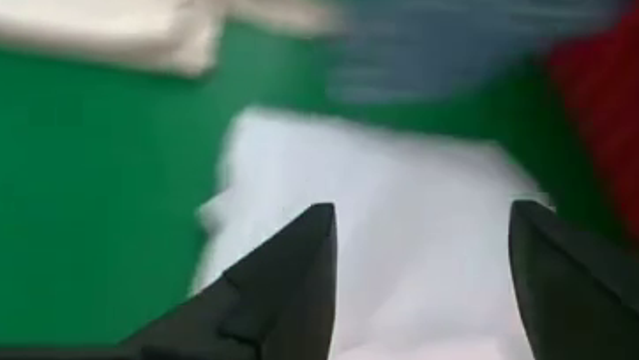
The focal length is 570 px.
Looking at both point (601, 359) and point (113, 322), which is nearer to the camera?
point (601, 359)

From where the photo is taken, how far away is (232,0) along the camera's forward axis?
18.61 inches

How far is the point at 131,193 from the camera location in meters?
0.350

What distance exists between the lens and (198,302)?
7.1 cm

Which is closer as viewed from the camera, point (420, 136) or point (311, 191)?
point (311, 191)

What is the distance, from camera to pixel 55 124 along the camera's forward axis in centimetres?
36.5

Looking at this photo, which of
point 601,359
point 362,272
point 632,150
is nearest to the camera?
point 601,359

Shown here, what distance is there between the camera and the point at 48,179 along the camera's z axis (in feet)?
1.121

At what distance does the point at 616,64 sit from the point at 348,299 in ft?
1.049

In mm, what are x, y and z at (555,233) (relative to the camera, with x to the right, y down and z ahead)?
(38, 9, 89)

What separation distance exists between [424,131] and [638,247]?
19.1 centimetres

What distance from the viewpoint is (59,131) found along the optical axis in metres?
0.363

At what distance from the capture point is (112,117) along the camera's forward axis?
0.380 m

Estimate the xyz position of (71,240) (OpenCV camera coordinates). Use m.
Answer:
(-0.134, 0.032, 0.324)

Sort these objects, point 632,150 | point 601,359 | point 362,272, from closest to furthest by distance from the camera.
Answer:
1. point 601,359
2. point 362,272
3. point 632,150

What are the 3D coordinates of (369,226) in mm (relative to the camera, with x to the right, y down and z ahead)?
(28, 25, 315)

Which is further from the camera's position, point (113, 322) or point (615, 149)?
point (615, 149)

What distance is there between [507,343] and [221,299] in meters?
0.251

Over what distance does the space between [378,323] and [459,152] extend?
0.435ft

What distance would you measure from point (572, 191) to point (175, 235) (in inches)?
12.35

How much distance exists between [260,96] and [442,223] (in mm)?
174

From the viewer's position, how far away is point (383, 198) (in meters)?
0.329

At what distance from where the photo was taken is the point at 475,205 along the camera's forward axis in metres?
0.334
